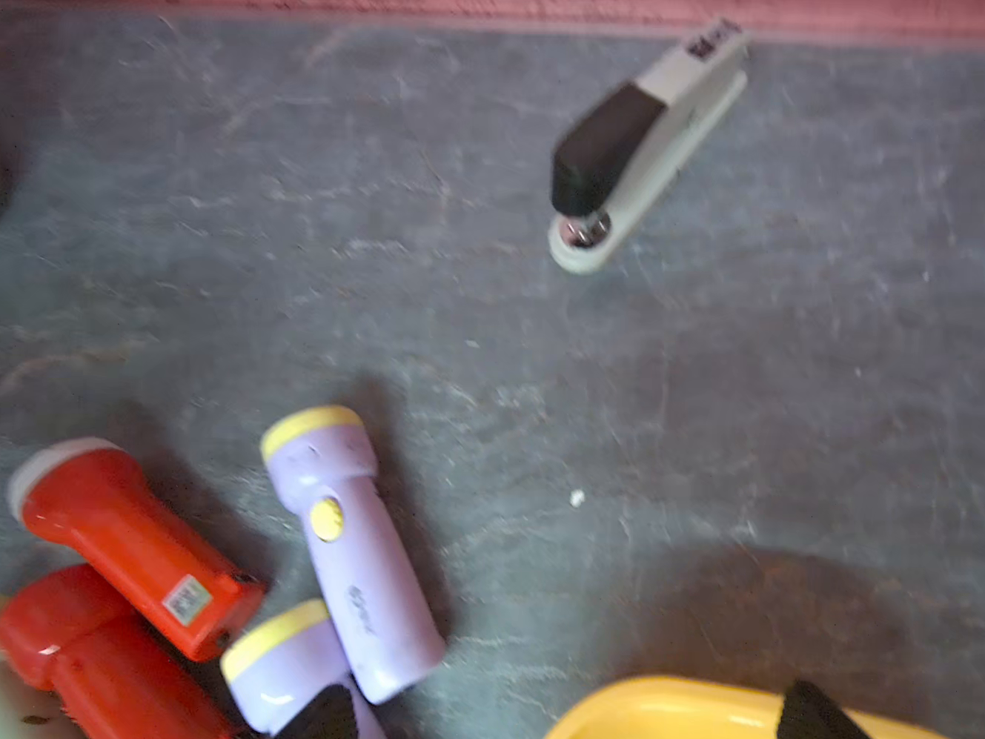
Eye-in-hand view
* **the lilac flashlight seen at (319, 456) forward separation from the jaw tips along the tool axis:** 131 mm
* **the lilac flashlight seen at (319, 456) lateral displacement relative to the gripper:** 109 mm to the left
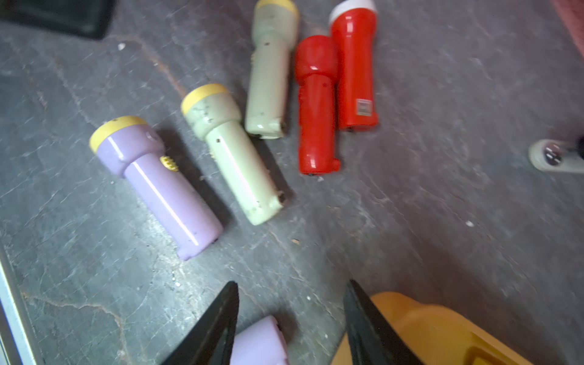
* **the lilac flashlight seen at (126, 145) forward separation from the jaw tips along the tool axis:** 91 mm
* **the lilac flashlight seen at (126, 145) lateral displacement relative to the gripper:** 128 mm to the left
